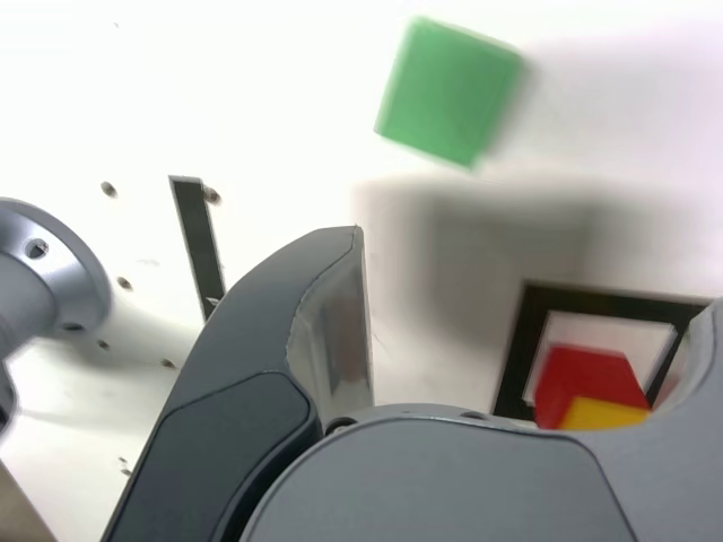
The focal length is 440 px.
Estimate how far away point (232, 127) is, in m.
0.215
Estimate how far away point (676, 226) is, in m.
0.199
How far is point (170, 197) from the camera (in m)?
0.244
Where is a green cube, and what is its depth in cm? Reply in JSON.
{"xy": [450, 85], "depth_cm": 15.4}
